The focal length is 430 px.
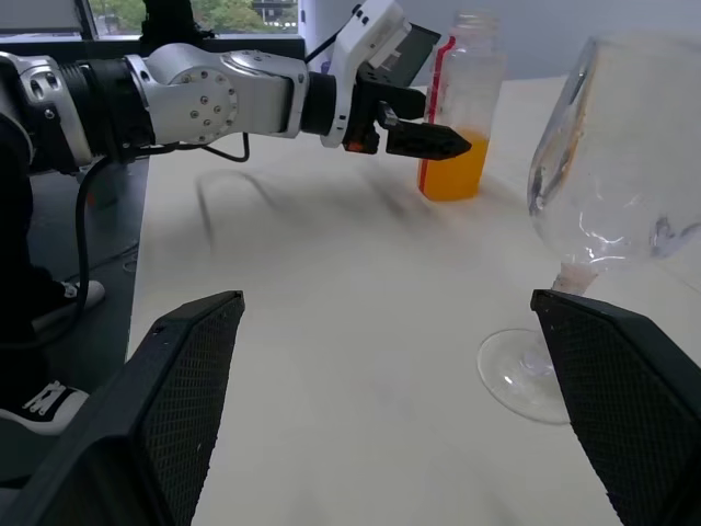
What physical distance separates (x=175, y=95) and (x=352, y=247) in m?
0.171

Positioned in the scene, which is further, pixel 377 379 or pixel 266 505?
pixel 377 379

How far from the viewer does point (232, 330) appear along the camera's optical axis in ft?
0.320

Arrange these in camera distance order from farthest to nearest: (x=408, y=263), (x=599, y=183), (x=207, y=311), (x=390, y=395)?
(x=408, y=263) → (x=390, y=395) → (x=599, y=183) → (x=207, y=311)

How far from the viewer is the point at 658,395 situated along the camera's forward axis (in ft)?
0.211

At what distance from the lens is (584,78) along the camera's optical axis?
0.159 m

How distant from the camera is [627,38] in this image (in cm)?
15.0

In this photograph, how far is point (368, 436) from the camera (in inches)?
8.41

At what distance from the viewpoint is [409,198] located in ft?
1.376

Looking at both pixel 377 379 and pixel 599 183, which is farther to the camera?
pixel 377 379

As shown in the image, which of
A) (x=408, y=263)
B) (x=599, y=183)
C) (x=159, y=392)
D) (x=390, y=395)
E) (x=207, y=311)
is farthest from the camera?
(x=408, y=263)

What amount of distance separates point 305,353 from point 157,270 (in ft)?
0.466

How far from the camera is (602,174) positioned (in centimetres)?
16.3

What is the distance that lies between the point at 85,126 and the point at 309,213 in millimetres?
183

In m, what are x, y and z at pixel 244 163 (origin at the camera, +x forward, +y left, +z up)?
(0.478, 0.110, 0.111)

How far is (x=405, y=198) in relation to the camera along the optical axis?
41.9 centimetres

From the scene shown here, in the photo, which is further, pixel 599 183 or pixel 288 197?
pixel 288 197

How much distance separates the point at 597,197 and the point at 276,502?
0.602 ft

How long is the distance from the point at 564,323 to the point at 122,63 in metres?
0.331

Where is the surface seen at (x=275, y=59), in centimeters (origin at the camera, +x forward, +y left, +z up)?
(34.4, 5.5, 16.4)

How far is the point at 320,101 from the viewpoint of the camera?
354 mm

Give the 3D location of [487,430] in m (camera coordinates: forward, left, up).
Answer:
(0.217, -0.073, -0.084)

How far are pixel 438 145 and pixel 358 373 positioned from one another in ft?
0.739
